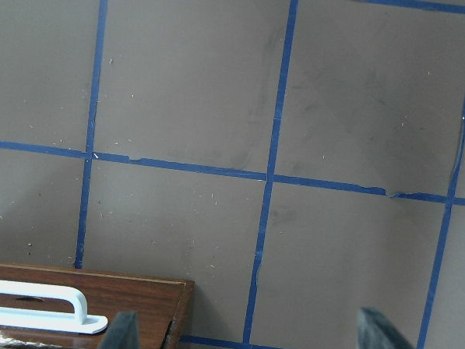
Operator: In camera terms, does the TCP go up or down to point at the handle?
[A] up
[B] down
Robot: [B] down
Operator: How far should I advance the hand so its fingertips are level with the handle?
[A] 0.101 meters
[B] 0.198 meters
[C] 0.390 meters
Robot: [B] 0.198 meters
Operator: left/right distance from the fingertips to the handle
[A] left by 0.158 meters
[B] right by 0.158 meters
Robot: [A] left by 0.158 meters
